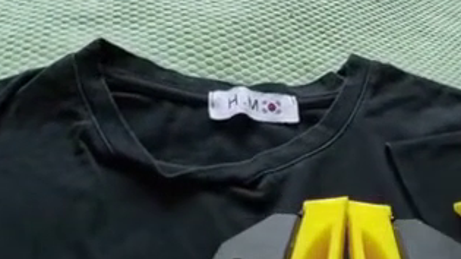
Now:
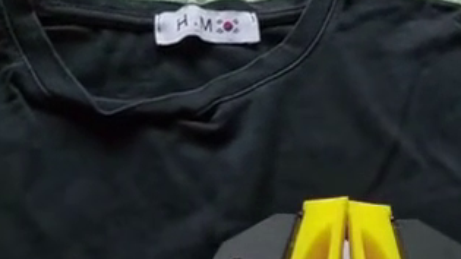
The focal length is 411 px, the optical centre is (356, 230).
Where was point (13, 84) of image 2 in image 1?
[82, 139]
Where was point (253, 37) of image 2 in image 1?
[293, 118]
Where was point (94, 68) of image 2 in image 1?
[155, 133]
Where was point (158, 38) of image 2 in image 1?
[212, 113]
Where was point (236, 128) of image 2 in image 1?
[277, 196]
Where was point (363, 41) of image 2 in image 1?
[388, 126]
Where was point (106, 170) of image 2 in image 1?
[163, 225]
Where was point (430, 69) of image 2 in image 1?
[446, 152]
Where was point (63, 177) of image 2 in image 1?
[125, 227]
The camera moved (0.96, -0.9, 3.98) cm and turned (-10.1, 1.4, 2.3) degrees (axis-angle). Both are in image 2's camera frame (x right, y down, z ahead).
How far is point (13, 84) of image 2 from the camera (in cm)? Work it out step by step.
Match in image 1: (82, 139)
Lens distortion: too large to triangulate
Estimated depth ≈ 20.4 cm
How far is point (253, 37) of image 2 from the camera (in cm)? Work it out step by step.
Match in image 1: (293, 118)
Lens distortion: too large to triangulate
Estimated depth ≈ 28.8 cm
